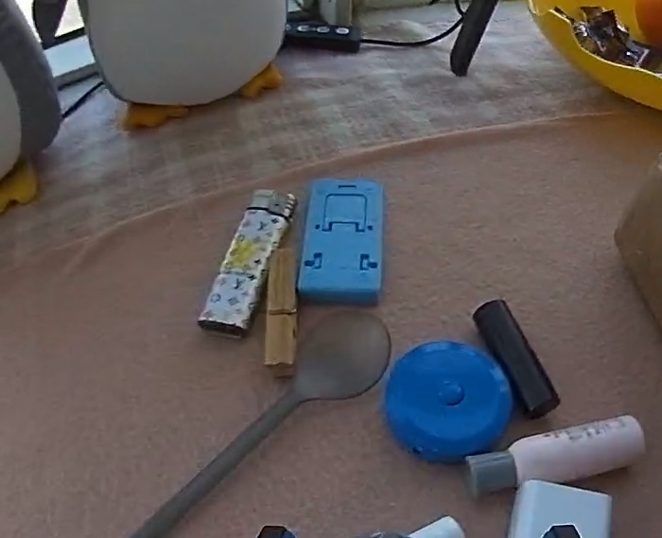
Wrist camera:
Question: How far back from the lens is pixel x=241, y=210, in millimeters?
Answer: Somewhere near 302mm.

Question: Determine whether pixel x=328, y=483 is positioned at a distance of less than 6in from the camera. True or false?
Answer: false

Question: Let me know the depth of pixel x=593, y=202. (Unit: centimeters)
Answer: Maybe 30.2cm.

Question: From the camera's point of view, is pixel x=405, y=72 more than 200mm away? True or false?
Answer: true

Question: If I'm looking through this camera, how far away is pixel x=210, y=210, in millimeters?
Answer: Somewhere near 304mm.

